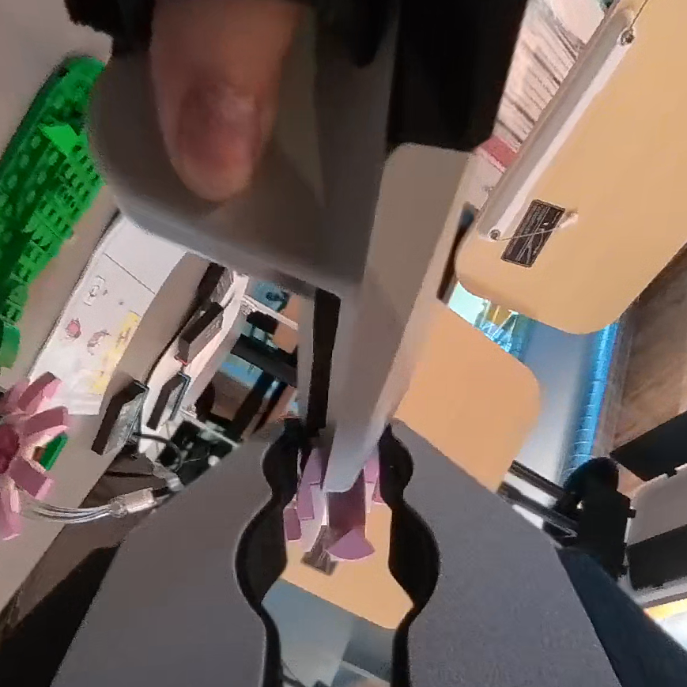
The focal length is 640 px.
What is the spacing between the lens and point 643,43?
0.630 m

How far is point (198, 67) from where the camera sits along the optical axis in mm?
99

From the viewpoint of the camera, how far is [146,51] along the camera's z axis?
0.350 feet

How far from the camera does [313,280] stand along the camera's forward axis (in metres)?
0.114

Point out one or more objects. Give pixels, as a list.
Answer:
- clear stem (133, 503)

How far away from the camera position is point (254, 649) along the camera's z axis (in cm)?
7.2

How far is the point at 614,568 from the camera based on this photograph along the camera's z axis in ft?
2.836
